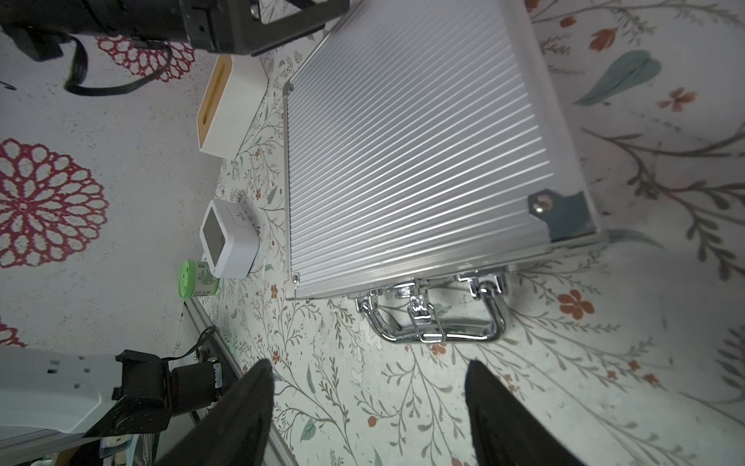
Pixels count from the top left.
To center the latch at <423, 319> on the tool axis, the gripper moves 36 mm right and 41 mm down.
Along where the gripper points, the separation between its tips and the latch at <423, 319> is 69 mm.
